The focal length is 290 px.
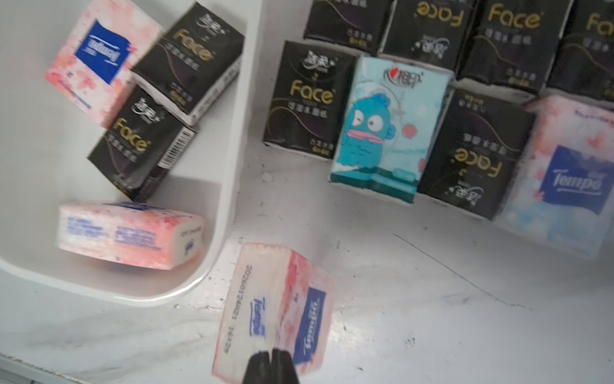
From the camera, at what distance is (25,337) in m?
0.210

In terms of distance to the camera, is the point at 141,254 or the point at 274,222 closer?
the point at 141,254

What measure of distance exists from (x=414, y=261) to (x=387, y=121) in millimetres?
92

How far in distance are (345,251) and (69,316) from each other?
22.4 centimetres

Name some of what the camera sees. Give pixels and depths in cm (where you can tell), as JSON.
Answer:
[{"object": "teal cartoon-fish packet", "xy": [384, 131], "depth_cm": 18.0}, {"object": "pink-and-white soft tissue packet", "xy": [272, 307]}]

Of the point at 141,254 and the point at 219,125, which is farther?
the point at 219,125

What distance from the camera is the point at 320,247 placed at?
21.0cm

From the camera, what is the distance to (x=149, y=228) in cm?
15.8

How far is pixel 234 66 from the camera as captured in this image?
19.1 cm

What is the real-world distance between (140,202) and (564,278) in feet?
0.947

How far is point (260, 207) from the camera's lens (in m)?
0.211

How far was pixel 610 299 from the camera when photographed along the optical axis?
21.0 centimetres

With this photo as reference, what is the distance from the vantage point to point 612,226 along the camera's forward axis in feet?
0.604

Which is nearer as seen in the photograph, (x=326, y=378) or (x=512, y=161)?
(x=512, y=161)

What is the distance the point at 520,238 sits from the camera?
211 millimetres

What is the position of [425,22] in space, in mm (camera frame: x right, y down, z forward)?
(69, -93, 188)

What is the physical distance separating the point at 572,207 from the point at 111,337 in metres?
0.317

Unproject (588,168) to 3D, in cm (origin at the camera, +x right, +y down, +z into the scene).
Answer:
(15.1, -1.1, 18.1)
